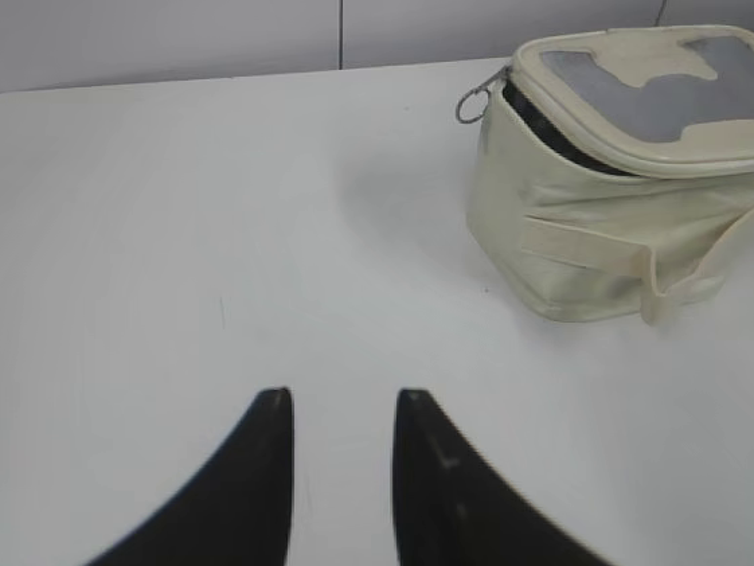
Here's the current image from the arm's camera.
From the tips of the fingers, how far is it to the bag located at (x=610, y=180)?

29.3 cm

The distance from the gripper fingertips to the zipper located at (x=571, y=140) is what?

30.2 cm

